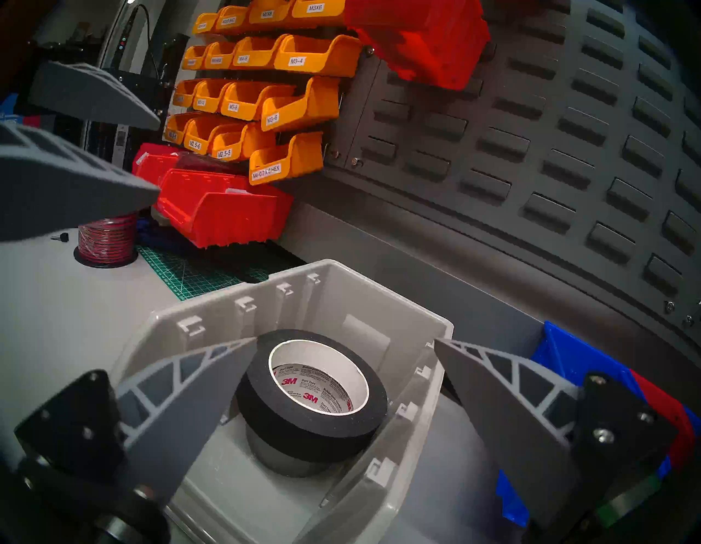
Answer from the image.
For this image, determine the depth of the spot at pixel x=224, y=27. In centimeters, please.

37.9 centimeters.

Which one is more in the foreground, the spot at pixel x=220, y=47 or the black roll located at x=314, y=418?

The black roll located at x=314, y=418.

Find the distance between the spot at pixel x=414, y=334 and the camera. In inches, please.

10.5 inches.

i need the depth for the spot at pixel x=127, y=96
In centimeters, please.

11.0 centimeters.

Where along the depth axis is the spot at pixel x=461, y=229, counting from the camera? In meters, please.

0.312 meters.

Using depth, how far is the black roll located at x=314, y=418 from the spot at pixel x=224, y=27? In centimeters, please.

58.8 centimeters.

